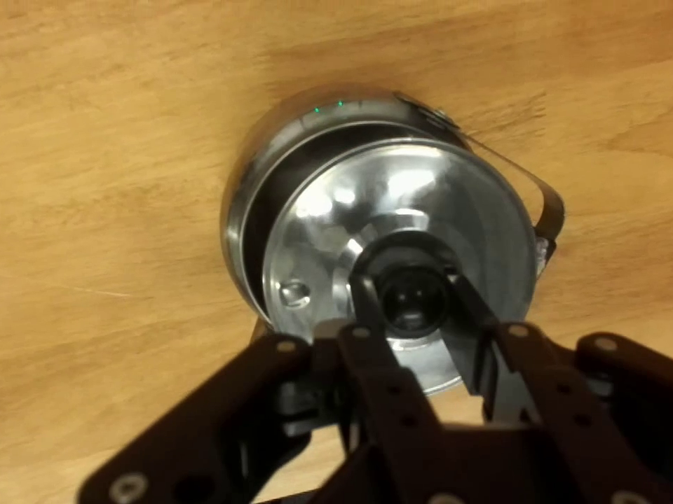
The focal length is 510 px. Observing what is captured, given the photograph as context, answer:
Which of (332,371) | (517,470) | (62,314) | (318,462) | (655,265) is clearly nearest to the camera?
(517,470)

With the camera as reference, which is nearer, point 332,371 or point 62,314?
point 332,371

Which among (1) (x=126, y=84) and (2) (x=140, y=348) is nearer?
(1) (x=126, y=84)

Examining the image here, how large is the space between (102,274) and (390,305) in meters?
0.172

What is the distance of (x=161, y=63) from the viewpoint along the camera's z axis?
0.228 meters

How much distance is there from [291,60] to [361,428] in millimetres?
186

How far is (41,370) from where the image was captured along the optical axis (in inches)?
11.06

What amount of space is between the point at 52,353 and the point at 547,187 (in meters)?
0.281

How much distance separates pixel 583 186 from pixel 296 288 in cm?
18.5

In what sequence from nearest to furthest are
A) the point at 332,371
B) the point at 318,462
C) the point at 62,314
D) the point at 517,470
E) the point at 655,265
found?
1. the point at 517,470
2. the point at 332,371
3. the point at 62,314
4. the point at 655,265
5. the point at 318,462

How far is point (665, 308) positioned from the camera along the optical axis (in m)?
0.319

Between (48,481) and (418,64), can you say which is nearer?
(418,64)

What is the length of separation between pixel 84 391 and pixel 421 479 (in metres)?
0.272

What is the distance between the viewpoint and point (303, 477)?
0.344 m

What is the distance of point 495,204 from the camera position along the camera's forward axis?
17.8 cm

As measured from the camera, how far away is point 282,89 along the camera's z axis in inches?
9.42

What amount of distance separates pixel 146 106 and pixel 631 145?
0.246m

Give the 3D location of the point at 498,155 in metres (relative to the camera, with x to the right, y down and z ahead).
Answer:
(0.083, -0.050, 0.265)

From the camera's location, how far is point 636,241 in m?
0.297

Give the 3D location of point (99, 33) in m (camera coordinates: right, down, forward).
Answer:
(-0.103, -0.095, 0.221)

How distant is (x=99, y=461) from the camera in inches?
12.25

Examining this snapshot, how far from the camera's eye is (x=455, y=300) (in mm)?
162

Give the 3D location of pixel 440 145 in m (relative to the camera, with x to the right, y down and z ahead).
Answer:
(0.034, -0.035, 0.171)
